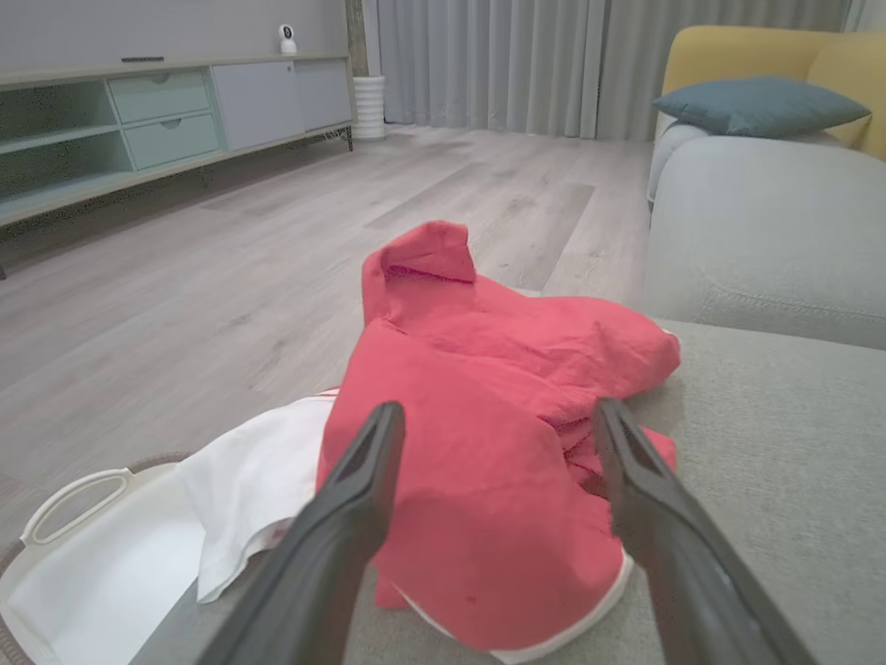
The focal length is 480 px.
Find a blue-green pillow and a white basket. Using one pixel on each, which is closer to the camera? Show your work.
Blue-green pillow: pixel (767, 106), depth ~ 139.1 cm
White basket: pixel (85, 585), depth ~ 48.4 cm
Comparison: 48.4 < 139.1
Answer: white basket
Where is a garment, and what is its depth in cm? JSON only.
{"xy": [498, 363], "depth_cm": 22.1}
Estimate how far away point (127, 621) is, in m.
0.464
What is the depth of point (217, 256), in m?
1.478
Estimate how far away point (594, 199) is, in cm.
208.9
